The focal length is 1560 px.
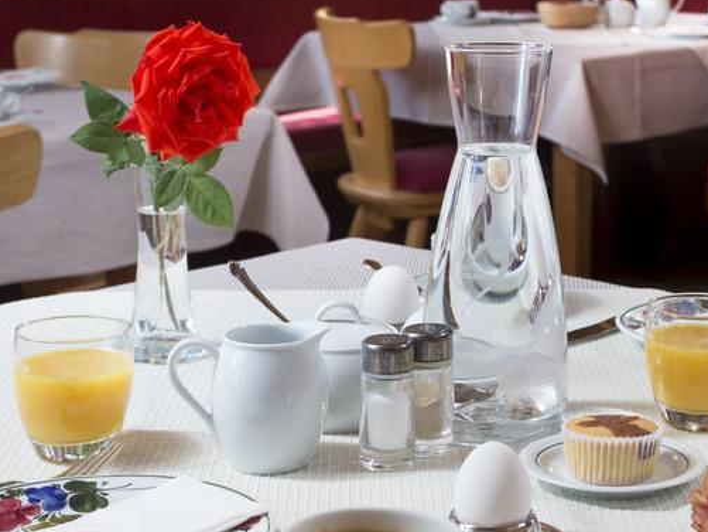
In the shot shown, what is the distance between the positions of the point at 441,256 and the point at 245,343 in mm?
172

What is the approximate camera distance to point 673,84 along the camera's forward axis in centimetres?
377

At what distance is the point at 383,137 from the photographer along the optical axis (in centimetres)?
396

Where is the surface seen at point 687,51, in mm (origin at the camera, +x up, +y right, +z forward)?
(527, 818, 3797)

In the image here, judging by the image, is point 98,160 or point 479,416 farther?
point 98,160

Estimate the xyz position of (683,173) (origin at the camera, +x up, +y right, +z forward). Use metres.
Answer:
(0.31, 1.11, 5.24)

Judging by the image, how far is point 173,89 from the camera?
4.05 feet

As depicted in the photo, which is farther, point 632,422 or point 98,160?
point 98,160

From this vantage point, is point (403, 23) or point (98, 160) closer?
point (98, 160)

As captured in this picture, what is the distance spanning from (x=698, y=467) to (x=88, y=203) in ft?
5.51

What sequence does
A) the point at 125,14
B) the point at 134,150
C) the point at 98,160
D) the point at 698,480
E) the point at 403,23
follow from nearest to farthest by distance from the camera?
1. the point at 698,480
2. the point at 134,150
3. the point at 98,160
4. the point at 403,23
5. the point at 125,14

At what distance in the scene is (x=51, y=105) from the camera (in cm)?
284

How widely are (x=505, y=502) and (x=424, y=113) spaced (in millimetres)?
3076

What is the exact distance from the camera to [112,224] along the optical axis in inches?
102

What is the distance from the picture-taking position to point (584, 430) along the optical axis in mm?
1025

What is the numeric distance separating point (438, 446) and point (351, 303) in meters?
0.28

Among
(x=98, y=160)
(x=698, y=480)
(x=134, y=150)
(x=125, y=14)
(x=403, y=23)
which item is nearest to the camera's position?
(x=698, y=480)

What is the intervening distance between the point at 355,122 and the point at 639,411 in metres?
3.12

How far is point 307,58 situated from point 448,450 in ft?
10.9

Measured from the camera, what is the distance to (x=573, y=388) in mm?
1257

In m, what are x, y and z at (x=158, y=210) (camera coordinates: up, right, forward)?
(0.05, -0.16, 1.33)

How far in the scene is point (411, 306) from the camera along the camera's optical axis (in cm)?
135

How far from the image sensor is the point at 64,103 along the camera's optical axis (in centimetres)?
286
